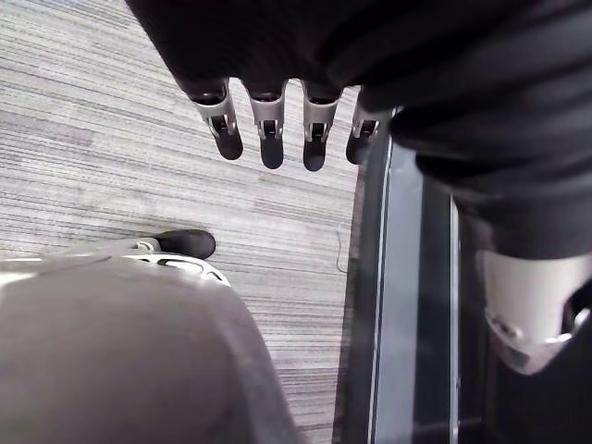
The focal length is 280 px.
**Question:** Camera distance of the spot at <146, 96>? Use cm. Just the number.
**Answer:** 54.3

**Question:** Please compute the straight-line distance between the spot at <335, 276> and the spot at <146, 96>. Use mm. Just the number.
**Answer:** 543

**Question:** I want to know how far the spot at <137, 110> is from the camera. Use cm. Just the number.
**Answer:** 53.7

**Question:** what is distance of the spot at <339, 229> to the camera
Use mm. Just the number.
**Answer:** 687

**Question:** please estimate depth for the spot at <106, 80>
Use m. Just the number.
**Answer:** 0.519

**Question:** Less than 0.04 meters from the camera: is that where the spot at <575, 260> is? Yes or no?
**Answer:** No.

